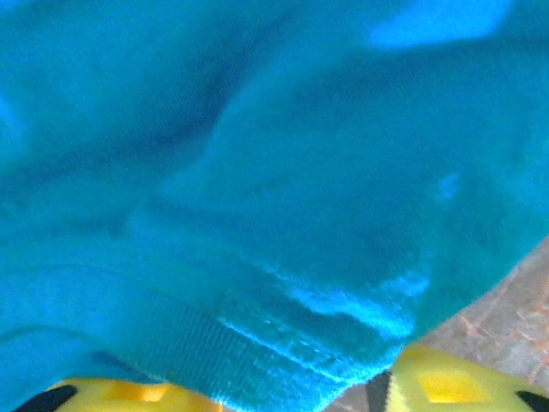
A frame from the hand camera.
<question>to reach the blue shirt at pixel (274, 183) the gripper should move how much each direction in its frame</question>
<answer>Travel 0.3 centimeters to the left, 5.1 centimeters up and 1.1 centimeters back.</answer>
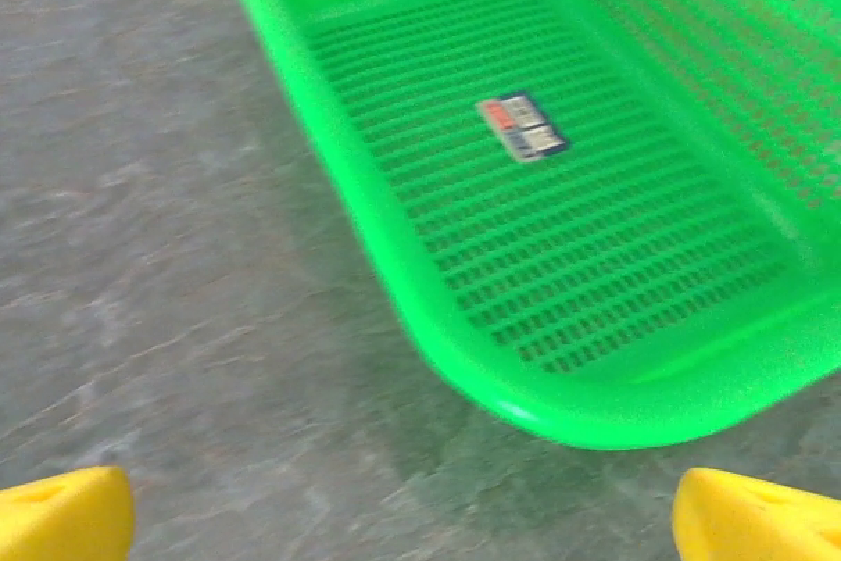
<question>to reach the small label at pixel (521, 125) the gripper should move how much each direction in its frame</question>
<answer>Travel 6.9 centimeters to the right, 2.1 centimeters up and 25.8 centimeters forward.</answer>
